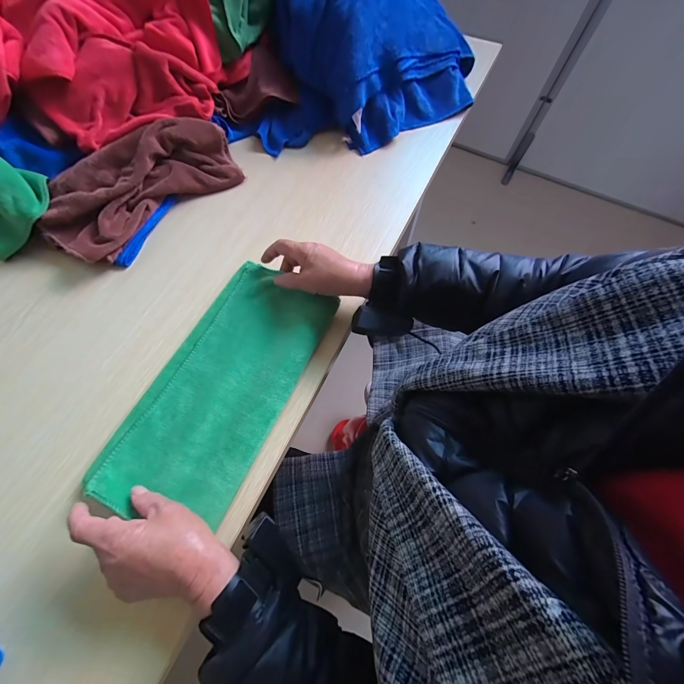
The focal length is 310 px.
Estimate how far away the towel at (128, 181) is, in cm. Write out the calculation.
Opposite edges: (46, 239), (223, 130)
Real span ≈ 32.5 cm
Span in the image = sqrt((223 - 46)^2 + (239 - 130)^2) = 208 px
Depth = focal length * real span / span in the image = 310 * 32.5 / 208 = 48.4 cm
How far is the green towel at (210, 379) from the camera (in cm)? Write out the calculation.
Opposite edges: (267, 268), (127, 519)
Real span ≈ 34.8 cm
Span in the image = sqrt((267 - 127)^2 + (519 - 268)^2) = 287 px
Depth = focal length * real span / span in the image = 310 * 34.8 / 287 = 37.6 cm
